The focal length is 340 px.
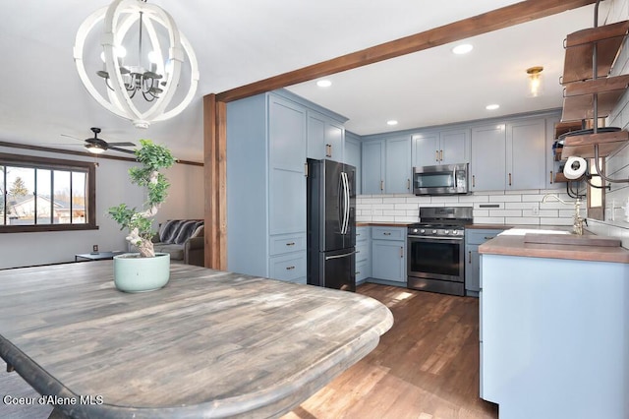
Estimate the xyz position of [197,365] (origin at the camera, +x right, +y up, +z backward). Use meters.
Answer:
(-0.23, -0.31, -0.66)

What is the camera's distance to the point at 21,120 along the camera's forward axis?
168 inches

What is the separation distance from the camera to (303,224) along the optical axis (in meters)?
3.40

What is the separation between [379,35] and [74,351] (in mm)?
2276

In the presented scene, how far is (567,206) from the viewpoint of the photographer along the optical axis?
392 centimetres

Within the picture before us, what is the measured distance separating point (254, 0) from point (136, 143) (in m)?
5.09

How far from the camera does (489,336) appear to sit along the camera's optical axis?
5.73 ft

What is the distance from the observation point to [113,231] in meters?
6.67

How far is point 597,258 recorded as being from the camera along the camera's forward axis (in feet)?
4.80

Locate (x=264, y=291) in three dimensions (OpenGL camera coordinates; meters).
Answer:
(-0.19, -0.31, -1.28)

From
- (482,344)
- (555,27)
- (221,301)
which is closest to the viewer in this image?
(221,301)

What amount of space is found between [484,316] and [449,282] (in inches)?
97.7

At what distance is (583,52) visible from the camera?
1.52m

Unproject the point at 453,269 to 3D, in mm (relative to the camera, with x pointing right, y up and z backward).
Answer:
(1692, -724, -4078)

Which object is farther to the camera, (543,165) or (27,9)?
(543,165)

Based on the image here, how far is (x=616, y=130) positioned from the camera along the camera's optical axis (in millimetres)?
1465

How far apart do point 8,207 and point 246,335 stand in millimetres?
6788

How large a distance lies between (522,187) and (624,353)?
9.49 feet

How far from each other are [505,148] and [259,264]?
10.6 ft

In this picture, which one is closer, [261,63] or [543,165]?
[261,63]

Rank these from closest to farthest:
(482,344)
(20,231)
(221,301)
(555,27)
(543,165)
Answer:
(221,301)
(482,344)
(555,27)
(543,165)
(20,231)

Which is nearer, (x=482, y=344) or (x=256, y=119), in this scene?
(x=482, y=344)

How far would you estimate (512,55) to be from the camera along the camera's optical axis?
2.48 metres
